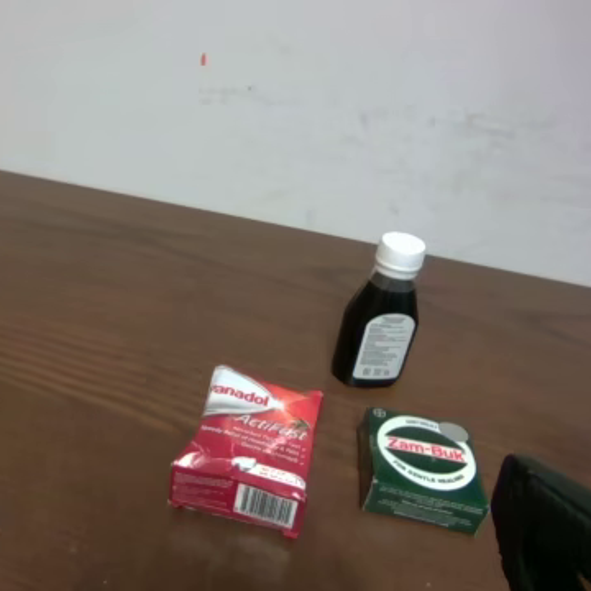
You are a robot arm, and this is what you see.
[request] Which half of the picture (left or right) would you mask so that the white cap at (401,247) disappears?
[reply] right
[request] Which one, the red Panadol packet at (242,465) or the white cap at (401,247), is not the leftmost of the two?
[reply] the white cap
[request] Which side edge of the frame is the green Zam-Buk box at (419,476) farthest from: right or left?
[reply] left
